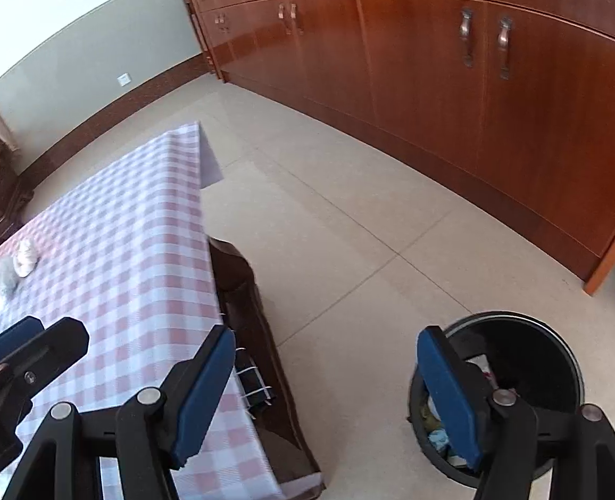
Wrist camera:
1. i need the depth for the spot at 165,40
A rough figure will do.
202 cm
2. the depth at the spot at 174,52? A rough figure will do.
213 cm
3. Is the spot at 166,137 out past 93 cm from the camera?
no
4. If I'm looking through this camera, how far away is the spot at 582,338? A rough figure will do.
51 cm
